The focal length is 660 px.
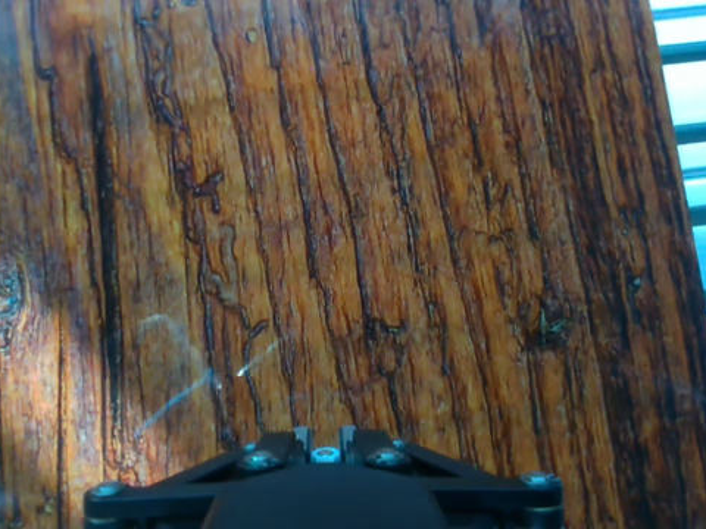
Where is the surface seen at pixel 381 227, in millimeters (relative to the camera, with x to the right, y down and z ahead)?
(13, -17, 308)

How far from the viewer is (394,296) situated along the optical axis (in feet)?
1.005

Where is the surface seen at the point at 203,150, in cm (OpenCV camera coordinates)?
(-6.9, -5.2, 30.3)

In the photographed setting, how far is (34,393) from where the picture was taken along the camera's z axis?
11.49 inches

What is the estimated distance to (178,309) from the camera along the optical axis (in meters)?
0.298

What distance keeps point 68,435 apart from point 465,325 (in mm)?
184

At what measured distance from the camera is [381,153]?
0.310m

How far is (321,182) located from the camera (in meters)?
0.307

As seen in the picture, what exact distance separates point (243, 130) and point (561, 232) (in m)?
0.155

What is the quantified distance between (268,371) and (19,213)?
0.433 feet

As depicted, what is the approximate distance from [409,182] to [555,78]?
86 mm

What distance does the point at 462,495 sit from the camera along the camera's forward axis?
12.7cm

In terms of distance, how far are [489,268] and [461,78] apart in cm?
9.0

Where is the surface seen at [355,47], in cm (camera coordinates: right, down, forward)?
(0.1, -10.2, 31.2)

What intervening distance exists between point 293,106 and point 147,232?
0.088 metres

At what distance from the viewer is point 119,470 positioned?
0.958 ft

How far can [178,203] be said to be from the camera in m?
0.301

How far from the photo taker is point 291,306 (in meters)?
0.302
